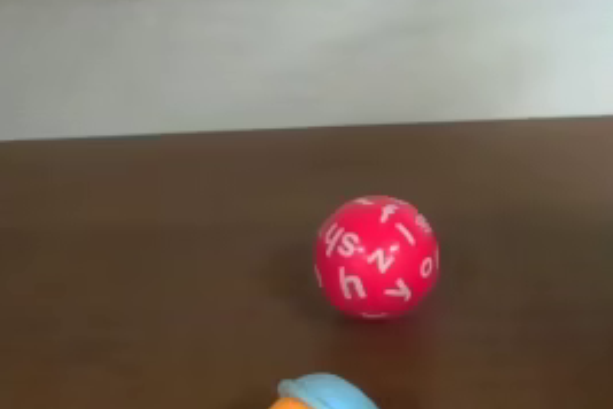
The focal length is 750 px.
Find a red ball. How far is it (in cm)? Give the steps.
Position in the image: (377, 249)
Opposite edges: (315, 257), (437, 257)
Size in pixels = 437 − 315 = 122 px
Physical size ≈ 6.2 cm
Depth = focal length × physical size / size in pixels = 750 × 6.2 / 122 = 38.1 cm
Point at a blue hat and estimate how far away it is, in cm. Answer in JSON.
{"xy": [331, 396], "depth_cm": 28.8}
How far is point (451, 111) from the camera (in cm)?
63.6
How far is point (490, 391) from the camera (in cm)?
35.3
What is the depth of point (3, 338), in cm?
41.1
